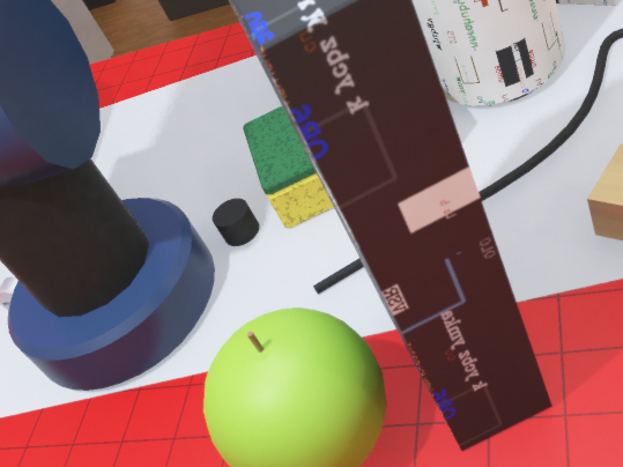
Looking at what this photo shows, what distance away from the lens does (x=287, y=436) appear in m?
0.300

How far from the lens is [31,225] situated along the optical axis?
37.8 cm

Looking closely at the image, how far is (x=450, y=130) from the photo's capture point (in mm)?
234

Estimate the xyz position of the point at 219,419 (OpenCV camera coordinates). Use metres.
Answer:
(-0.034, 0.069, 0.313)

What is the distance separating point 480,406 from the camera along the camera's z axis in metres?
0.314

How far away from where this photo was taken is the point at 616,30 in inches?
18.18

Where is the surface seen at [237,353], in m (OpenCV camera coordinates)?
(-0.028, 0.045, 0.318)

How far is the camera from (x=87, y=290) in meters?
0.408

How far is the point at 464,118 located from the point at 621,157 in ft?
0.369

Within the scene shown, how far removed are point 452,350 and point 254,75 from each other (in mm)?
341

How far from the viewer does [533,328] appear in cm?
35.7

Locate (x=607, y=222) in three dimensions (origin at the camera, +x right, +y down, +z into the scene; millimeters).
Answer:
(127, -5, 367)

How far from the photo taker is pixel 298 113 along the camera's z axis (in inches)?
8.55

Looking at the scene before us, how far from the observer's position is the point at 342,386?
0.306 meters
